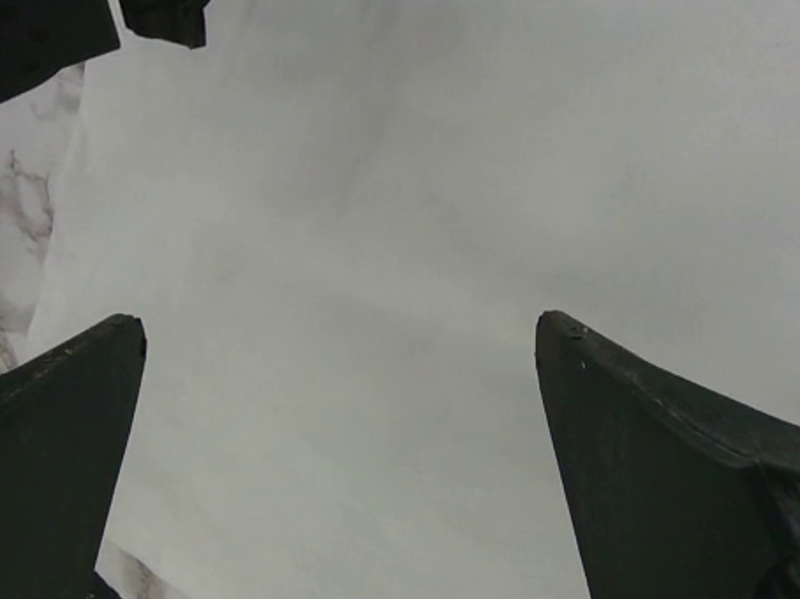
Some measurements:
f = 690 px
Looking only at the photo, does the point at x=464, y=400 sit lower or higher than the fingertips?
lower

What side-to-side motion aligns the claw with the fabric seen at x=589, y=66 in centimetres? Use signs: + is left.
-10.0

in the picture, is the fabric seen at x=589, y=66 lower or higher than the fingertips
higher

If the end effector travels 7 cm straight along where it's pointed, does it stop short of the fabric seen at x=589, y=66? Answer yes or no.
yes

